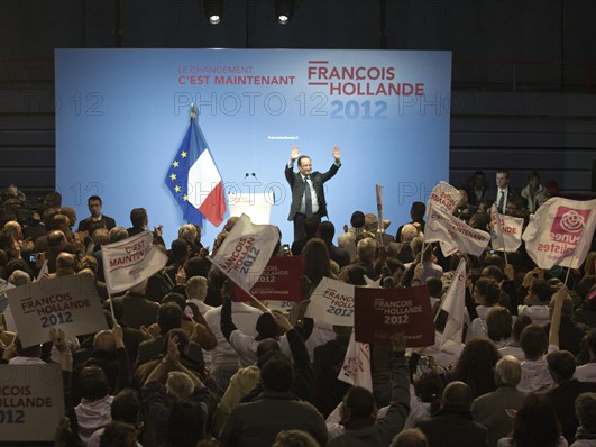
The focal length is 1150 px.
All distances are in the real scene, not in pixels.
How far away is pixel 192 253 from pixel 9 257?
187 centimetres

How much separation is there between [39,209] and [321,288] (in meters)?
7.78

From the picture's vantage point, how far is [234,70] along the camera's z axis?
59.7 ft

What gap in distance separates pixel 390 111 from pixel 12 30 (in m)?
7.81

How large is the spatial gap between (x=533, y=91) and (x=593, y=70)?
1369mm

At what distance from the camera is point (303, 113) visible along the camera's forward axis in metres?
18.3

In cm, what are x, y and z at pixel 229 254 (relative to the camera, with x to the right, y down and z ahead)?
(-47, 21, 794)

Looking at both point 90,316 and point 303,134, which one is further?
point 303,134

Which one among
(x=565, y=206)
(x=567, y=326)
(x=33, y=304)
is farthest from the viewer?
(x=565, y=206)

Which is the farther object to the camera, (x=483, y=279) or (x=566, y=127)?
(x=566, y=127)

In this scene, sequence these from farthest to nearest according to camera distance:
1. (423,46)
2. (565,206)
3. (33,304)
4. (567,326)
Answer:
(423,46) > (565,206) > (567,326) > (33,304)

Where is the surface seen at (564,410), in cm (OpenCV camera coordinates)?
(150, 105, 647)

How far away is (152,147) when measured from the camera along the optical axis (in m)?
18.4

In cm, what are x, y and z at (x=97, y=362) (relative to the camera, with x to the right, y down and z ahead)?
(-117, 81, 670)

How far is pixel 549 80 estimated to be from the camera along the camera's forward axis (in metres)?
21.7

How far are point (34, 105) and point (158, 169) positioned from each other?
3683mm

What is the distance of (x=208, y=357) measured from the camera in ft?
26.1

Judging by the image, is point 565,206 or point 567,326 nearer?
point 567,326

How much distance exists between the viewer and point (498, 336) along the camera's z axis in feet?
24.9

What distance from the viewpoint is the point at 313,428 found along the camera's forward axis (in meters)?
5.67

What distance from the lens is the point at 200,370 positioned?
6743mm

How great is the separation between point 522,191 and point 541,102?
107 inches

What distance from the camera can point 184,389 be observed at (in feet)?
19.8
